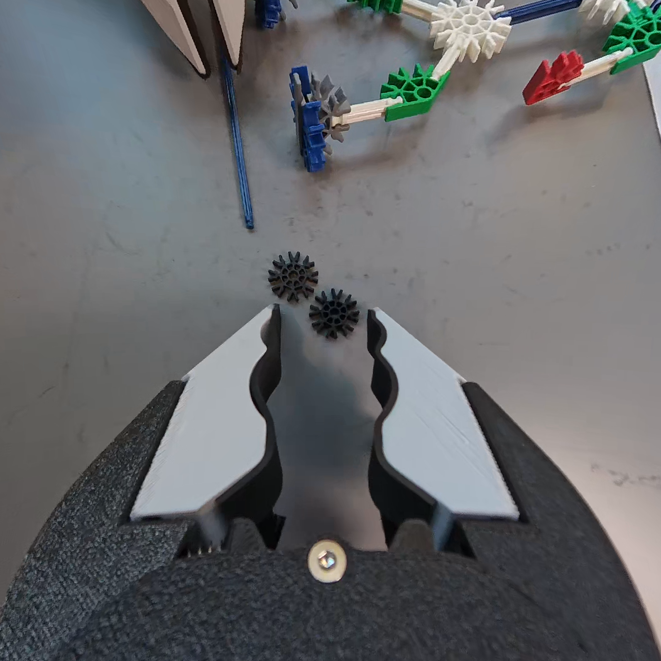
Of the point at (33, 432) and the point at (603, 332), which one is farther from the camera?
The point at (603, 332) is further away.
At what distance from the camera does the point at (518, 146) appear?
Around 176 mm.
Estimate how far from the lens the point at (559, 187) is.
174 mm.
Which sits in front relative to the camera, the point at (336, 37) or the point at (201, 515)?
The nearer one is the point at (201, 515).
